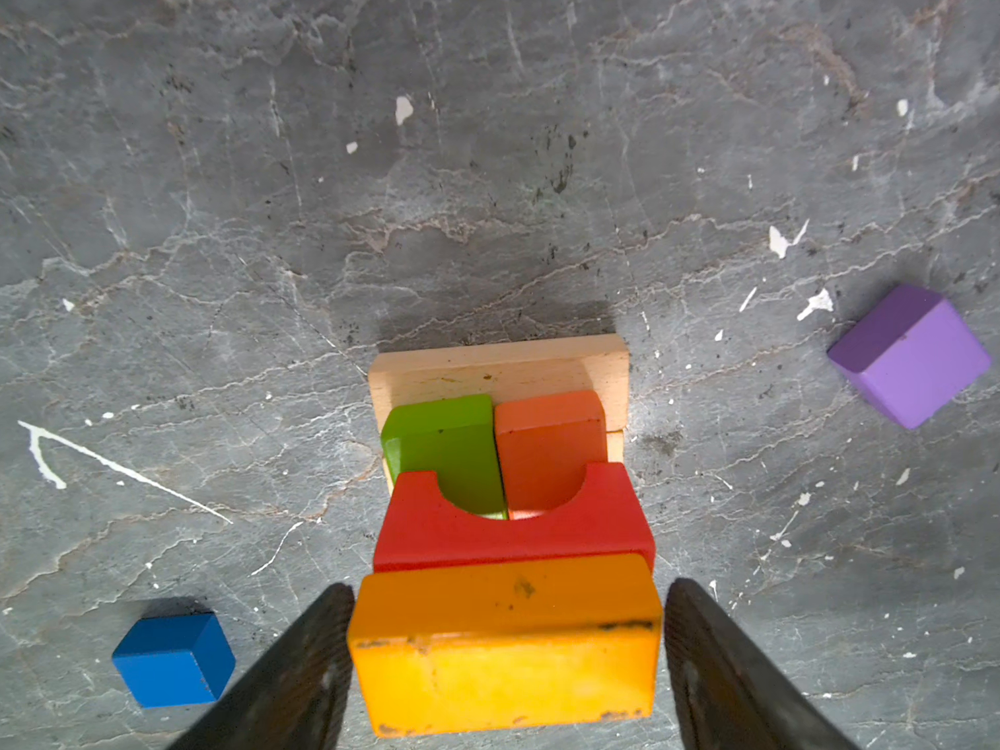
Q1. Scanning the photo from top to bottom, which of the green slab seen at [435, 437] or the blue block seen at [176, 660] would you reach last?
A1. The blue block

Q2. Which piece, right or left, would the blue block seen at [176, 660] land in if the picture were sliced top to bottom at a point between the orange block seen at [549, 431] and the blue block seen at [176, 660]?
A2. Left

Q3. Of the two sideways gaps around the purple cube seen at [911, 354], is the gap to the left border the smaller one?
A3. No

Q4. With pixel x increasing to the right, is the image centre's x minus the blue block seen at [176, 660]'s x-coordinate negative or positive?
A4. Positive

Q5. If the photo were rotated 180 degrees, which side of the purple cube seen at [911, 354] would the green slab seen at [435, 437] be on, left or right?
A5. Right

